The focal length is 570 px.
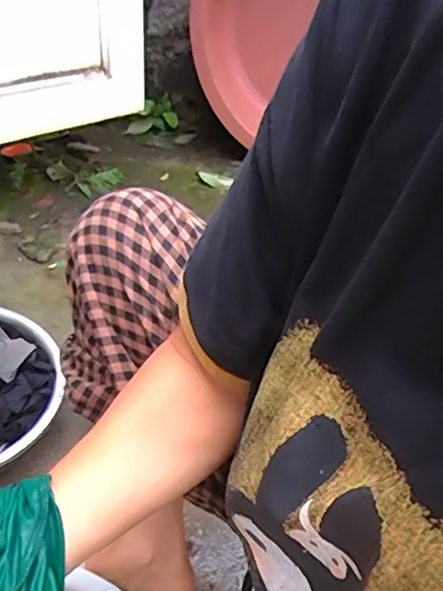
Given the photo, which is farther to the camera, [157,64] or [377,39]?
[157,64]

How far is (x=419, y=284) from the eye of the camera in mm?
227

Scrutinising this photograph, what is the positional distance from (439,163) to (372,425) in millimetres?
101

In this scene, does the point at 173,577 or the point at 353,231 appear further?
the point at 173,577

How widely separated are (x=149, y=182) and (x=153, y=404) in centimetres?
140.1

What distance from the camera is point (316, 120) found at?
0.882 feet

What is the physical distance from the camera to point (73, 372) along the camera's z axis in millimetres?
555

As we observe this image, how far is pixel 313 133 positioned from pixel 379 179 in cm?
4.2

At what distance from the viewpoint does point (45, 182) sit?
165.5 centimetres

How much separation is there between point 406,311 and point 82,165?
63.70 inches

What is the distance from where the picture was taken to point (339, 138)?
0.26 metres

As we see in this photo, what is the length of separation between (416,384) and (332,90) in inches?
5.04

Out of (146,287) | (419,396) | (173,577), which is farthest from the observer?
(173,577)

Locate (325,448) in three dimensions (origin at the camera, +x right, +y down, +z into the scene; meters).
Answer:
(0.046, 0.070, 0.250)

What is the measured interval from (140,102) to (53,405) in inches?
39.37

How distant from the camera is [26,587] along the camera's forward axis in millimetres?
314

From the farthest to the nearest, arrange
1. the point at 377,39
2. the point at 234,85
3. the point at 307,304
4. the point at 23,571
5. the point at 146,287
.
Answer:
1. the point at 234,85
2. the point at 146,287
3. the point at 23,571
4. the point at 307,304
5. the point at 377,39

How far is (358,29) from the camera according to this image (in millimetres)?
252

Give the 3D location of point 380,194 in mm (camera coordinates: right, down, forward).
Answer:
(62, -38, 243)

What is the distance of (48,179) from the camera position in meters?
1.67

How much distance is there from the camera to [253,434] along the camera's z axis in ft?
0.98

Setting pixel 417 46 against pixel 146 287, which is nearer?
pixel 417 46

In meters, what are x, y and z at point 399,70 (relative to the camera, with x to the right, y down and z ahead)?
(0.065, -0.081, 0.238)
